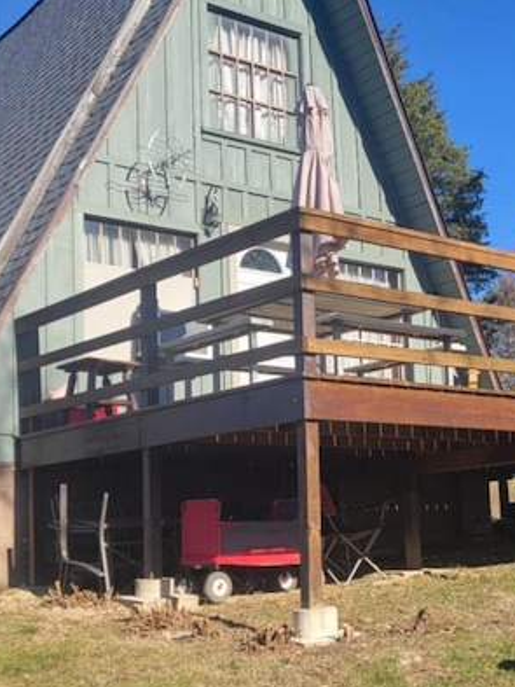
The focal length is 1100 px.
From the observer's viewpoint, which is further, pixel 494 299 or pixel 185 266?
pixel 494 299

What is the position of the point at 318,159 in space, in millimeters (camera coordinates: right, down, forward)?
(629, -1863, 11244)

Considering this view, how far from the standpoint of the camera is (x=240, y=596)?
9945 millimetres

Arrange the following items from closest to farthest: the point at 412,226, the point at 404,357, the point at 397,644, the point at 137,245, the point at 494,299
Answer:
the point at 397,644
the point at 404,357
the point at 137,245
the point at 412,226
the point at 494,299

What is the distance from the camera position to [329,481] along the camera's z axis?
12336 mm

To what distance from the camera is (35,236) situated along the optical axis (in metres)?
11.8

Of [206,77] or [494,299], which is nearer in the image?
[206,77]

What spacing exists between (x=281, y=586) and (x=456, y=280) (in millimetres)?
6384

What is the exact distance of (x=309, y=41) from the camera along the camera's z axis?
1537 centimetres

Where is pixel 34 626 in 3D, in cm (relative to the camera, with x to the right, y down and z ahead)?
(-174, 223, 880)

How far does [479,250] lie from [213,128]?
5.64 m

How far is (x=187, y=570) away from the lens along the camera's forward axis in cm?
1017

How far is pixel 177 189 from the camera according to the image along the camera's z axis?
536 inches

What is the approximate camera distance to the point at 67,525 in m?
10.2

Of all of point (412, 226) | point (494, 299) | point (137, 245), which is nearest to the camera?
point (137, 245)

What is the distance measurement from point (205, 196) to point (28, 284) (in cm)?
289

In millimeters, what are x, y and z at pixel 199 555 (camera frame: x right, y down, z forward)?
(-509, 1892, 9885)

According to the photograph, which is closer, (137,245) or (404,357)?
(404,357)

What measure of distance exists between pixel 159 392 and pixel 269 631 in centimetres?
466

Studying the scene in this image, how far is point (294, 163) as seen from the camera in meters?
14.9

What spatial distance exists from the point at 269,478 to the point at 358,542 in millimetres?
1233

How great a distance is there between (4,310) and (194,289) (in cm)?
291

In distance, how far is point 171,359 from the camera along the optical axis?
40.2ft
